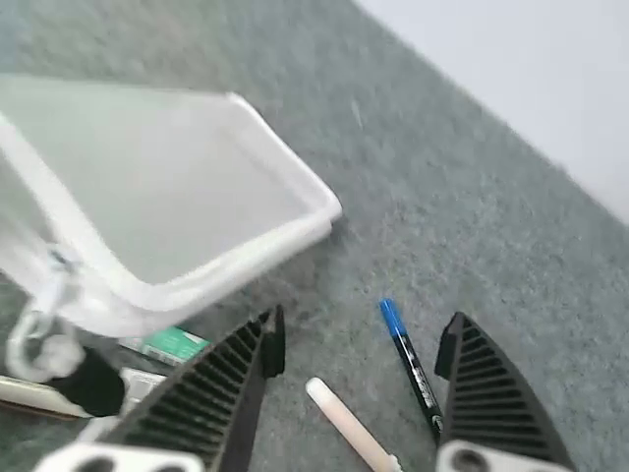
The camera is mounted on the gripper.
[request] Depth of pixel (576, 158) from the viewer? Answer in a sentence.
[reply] Pixel (576, 158) lies at roughly 394 mm from the camera.
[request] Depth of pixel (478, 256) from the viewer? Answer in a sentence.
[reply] Pixel (478, 256) lies at roughly 342 mm from the camera.
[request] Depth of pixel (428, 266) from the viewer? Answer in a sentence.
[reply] Pixel (428, 266) lies at roughly 327 mm from the camera.
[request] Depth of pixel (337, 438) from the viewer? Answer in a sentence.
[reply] Pixel (337, 438) lies at roughly 259 mm from the camera.
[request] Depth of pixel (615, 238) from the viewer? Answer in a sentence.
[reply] Pixel (615, 238) lies at roughly 388 mm from the camera.
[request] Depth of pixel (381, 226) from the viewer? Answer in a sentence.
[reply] Pixel (381, 226) lies at roughly 335 mm from the camera.
